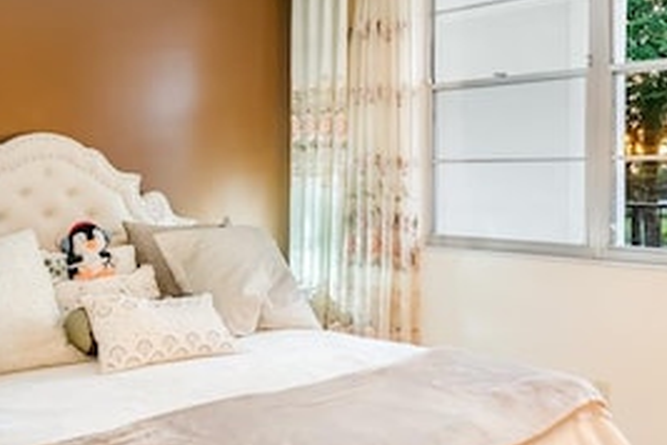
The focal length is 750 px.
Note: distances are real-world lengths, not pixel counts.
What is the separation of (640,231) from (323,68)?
189 centimetres

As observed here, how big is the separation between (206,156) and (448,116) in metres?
1.33

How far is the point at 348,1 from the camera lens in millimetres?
4089

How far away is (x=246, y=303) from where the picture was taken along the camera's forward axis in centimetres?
308

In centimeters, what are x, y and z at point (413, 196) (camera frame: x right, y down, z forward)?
(41, -14, 387)

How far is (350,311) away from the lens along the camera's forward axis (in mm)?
4083

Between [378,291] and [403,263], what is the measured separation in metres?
0.21

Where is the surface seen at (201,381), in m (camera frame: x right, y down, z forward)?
(-0.41, 0.49, 2.36)

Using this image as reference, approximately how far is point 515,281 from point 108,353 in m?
1.91

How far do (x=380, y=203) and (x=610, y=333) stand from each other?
4.32 ft

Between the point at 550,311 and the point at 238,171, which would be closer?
the point at 550,311

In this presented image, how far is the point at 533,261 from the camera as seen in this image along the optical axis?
11.4 ft

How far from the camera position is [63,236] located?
10.9 feet

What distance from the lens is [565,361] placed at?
335 cm

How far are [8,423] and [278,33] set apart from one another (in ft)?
9.96

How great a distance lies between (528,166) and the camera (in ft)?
12.1

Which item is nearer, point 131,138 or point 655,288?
point 655,288

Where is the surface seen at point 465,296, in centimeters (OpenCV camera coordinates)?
(65, 36, 372)

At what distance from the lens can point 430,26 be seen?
399cm

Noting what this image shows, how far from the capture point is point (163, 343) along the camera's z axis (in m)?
2.61

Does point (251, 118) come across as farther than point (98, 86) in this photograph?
Yes

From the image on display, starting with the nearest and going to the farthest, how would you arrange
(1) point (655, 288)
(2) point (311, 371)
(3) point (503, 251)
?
(2) point (311, 371) → (1) point (655, 288) → (3) point (503, 251)

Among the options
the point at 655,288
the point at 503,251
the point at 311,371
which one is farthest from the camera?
the point at 503,251
